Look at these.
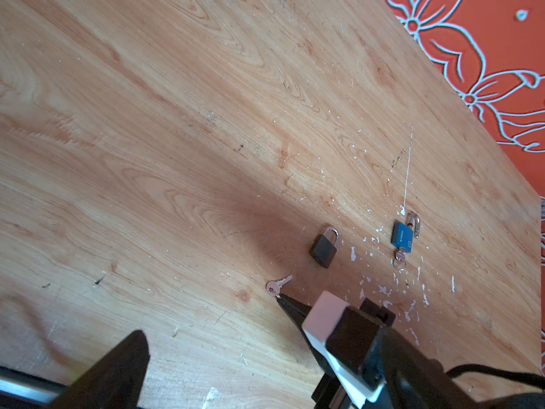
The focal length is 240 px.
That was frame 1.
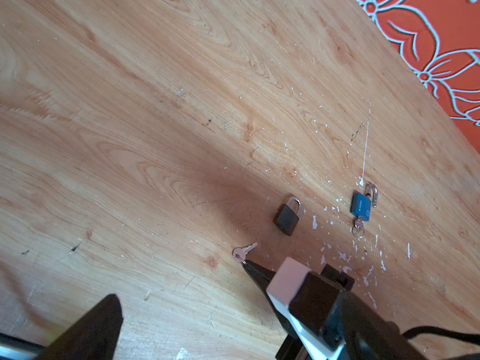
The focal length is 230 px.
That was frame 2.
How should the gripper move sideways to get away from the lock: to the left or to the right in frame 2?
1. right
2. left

2

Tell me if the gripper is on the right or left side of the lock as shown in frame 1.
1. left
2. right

1

